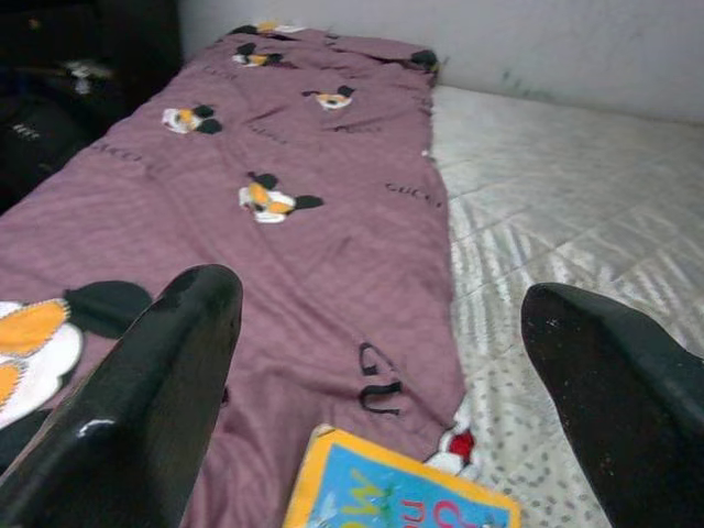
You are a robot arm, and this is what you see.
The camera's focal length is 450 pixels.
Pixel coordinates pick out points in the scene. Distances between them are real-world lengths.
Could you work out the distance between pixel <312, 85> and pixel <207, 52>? Roughly 329 millimeters.
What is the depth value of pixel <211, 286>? Roughly 87 millimeters.
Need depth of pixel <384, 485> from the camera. Roughly 361 millimeters.
